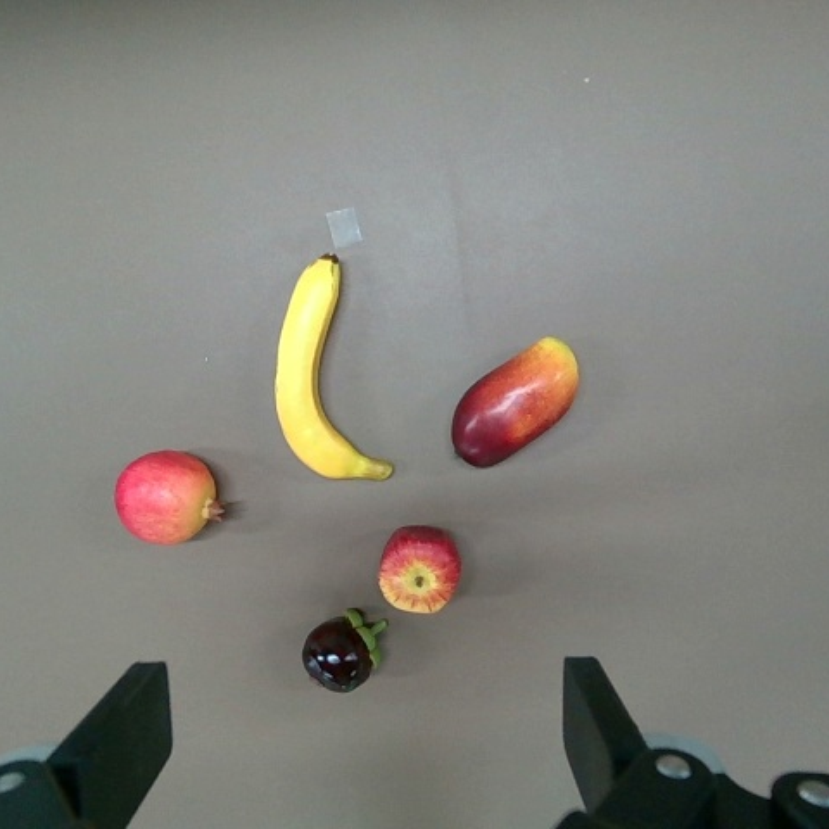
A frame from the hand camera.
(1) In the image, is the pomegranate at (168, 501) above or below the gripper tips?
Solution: In the image, the pomegranate at (168, 501) is above the gripper tips.
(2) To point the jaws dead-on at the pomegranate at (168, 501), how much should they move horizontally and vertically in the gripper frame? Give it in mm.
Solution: The sideways and vertical offset from the gripper's axis to the pomegranate at (168, 501) is 184 mm to the left and 33 mm down.
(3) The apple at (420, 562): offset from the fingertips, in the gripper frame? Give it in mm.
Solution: The hand-frame displacement from the fingertips to the apple at (420, 562) is 16 mm to the right, 79 mm down and 356 mm forward.
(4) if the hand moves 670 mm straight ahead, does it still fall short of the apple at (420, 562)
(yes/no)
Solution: no
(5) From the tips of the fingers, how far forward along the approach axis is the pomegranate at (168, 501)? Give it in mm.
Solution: I'd say 363 mm.
